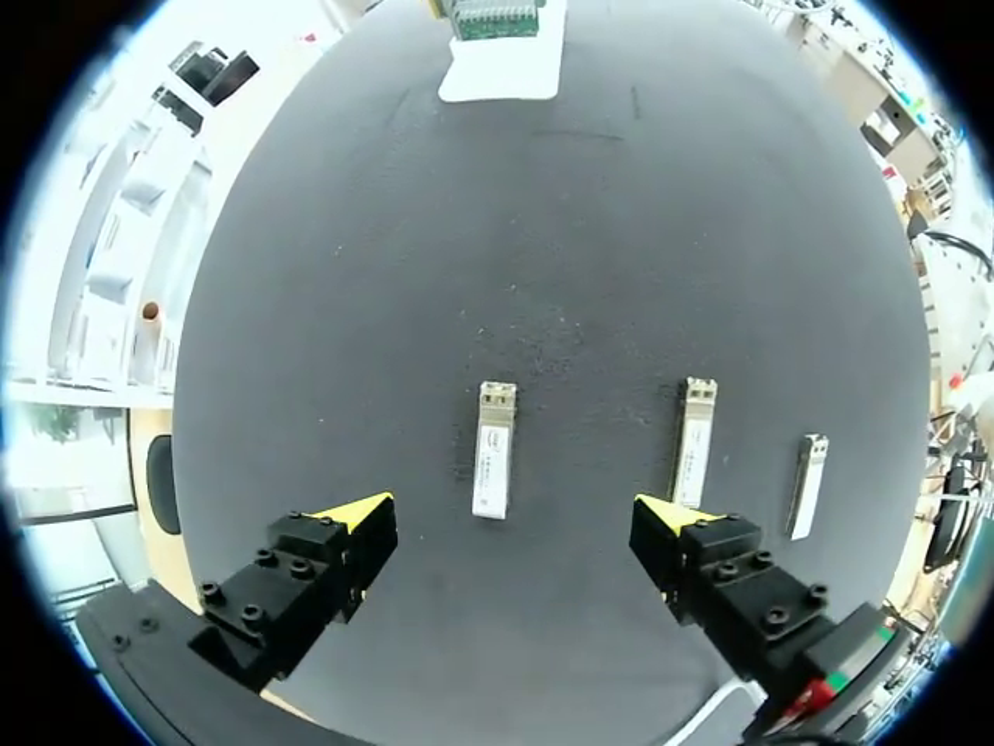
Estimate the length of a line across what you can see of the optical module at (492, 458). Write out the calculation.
True size ≈ 5.7 cm
Edges: (489, 519), (498, 382)
Size in pixels = √((498 - 489)² + (519 - 382)²) = 137 px
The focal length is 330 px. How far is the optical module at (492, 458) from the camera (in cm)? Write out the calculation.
Distance = focal length × true size / size in pixels = 330 × 5.7 / 137 = 13.7 cm
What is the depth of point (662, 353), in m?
0.131
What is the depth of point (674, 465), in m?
0.124
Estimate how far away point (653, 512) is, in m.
0.080
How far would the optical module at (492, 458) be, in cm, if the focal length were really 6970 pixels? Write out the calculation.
Distance = focal length × true size / size in pixels = 6970 × 5.7 / 137 = 290.0 cm
